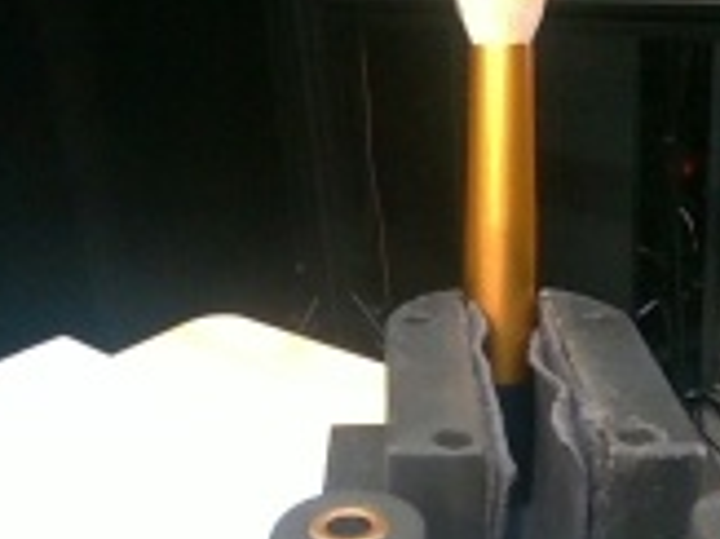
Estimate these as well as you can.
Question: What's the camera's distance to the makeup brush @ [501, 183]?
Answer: about 97 mm

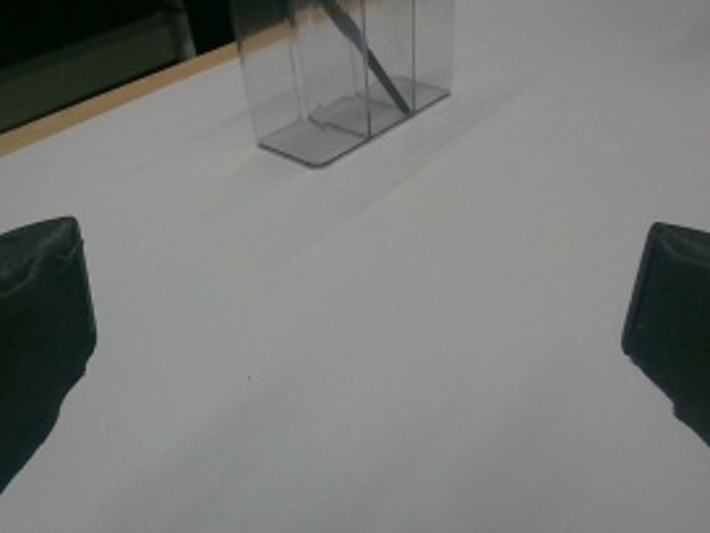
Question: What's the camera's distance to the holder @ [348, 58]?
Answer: about 301 mm

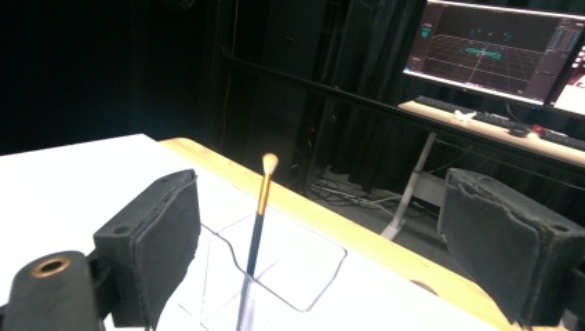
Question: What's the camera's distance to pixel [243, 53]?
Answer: about 1512 mm

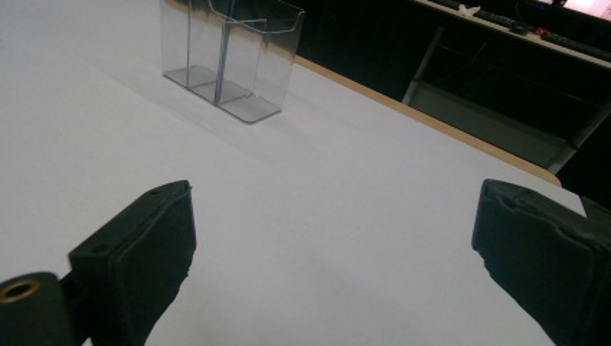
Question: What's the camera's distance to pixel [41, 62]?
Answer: about 294 mm

